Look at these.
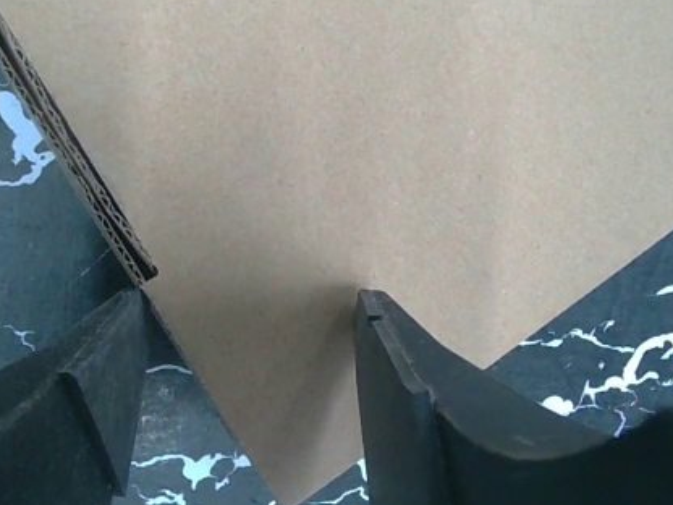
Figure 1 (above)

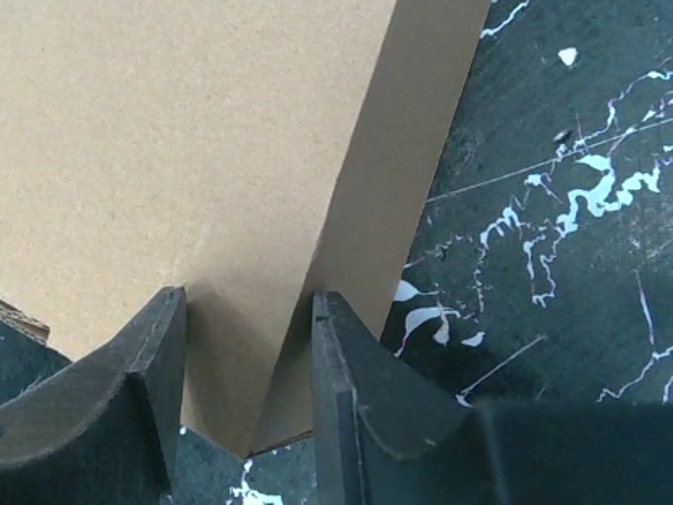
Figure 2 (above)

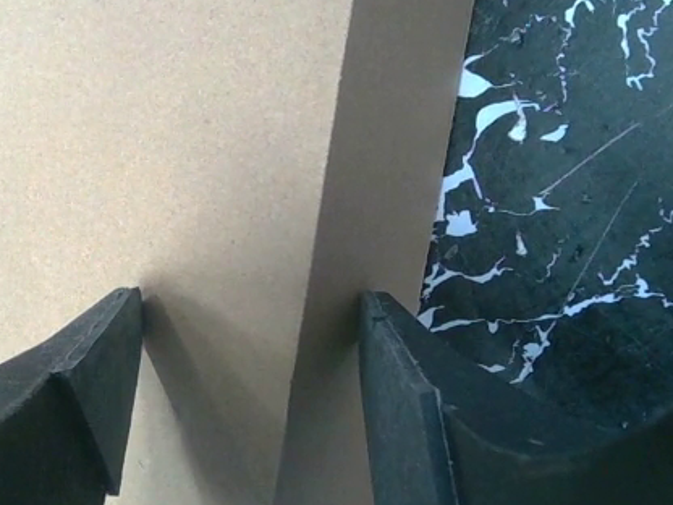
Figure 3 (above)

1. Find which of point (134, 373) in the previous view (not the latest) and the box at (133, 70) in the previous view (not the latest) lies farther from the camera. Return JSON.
{"value": "box at (133, 70) in the previous view (not the latest)"}
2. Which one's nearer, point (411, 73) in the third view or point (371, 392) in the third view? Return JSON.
{"value": "point (371, 392) in the third view"}
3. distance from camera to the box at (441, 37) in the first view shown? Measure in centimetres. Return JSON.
{"value_cm": 15.1}
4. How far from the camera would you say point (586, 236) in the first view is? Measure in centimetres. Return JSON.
{"value_cm": 17.5}
